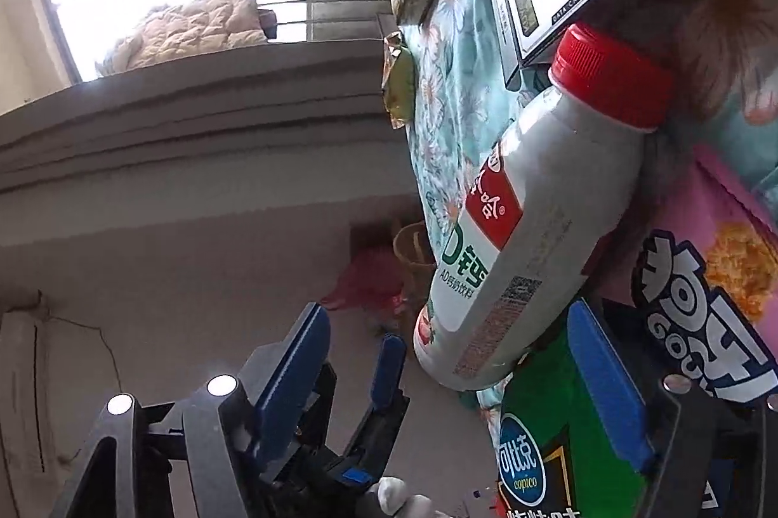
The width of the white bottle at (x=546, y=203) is 50 mm.
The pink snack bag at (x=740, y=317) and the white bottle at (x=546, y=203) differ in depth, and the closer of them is the pink snack bag.
